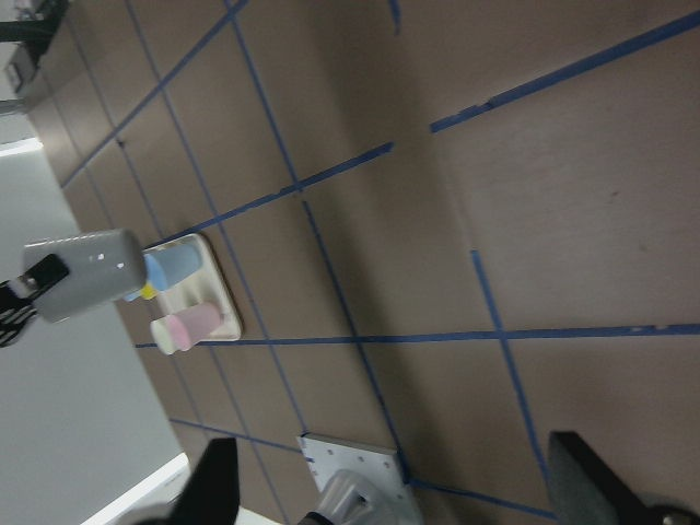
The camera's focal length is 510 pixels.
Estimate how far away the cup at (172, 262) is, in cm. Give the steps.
Physical span ~ 6.7 cm
Edge pixels: (169, 247), (178, 283)
Span in pixels = sqrt((178 - 169)**2 + (283 - 247)**2) = 37 px
Distance = focal length * physical span / span in pixels = 510 * 6.7 / 37 = 92.4 cm
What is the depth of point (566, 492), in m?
0.134
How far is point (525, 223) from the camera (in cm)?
50.0
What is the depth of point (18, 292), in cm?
39.6
